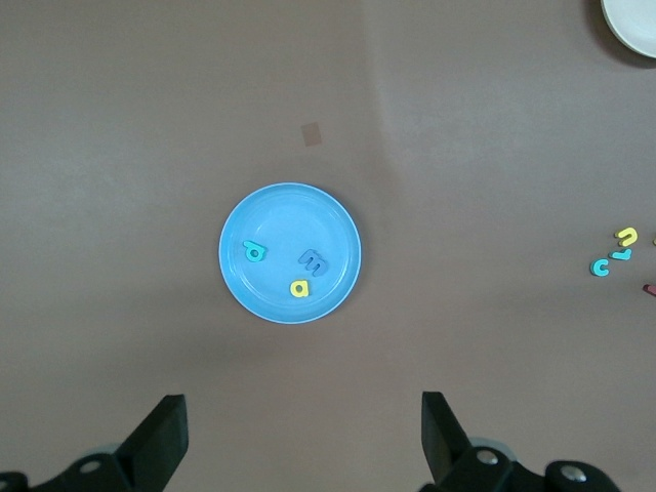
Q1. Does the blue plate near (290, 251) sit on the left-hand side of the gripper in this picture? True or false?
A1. true

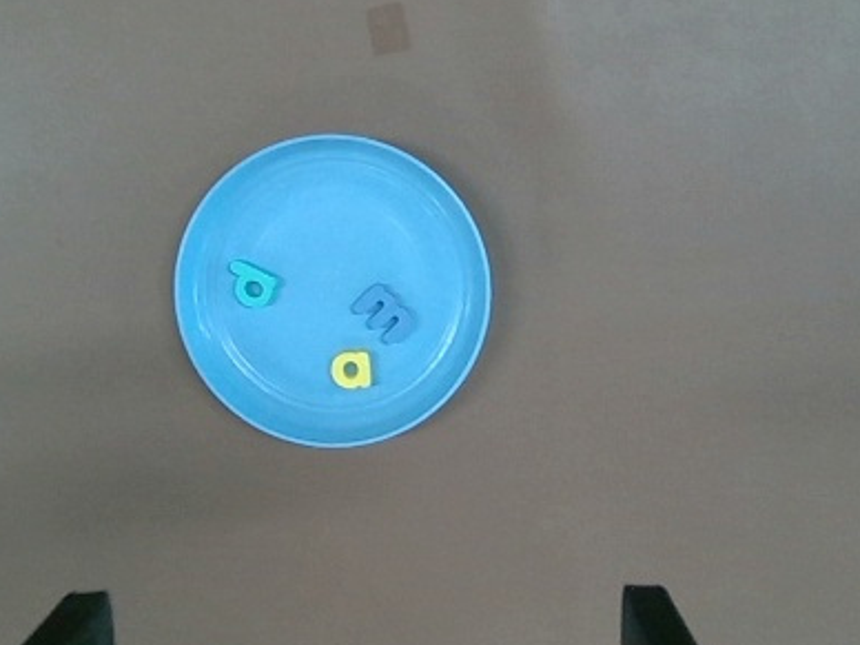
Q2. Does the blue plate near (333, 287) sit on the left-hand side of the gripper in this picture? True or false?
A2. true

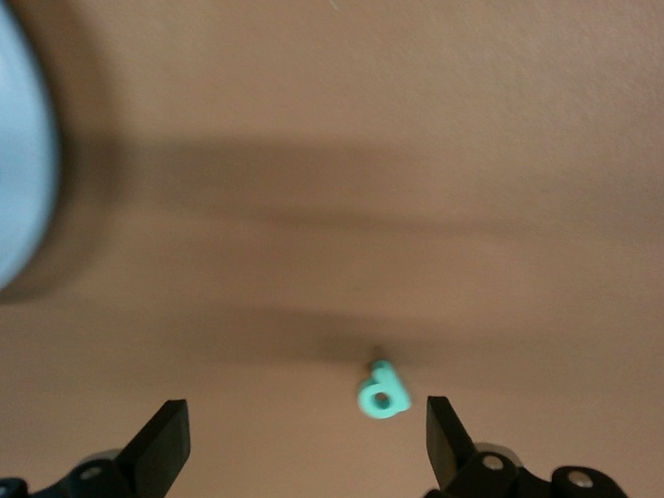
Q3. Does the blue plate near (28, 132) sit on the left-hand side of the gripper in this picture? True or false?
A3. true

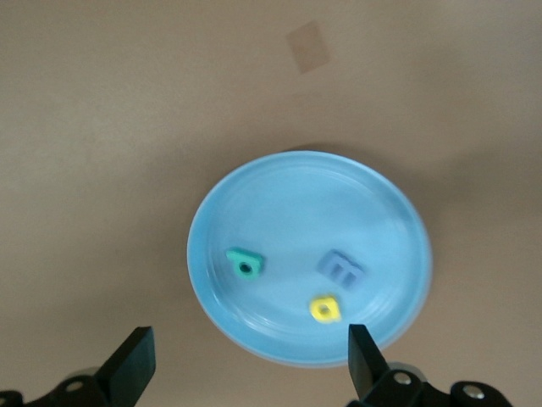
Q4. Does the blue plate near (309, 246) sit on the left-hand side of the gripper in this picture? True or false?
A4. false

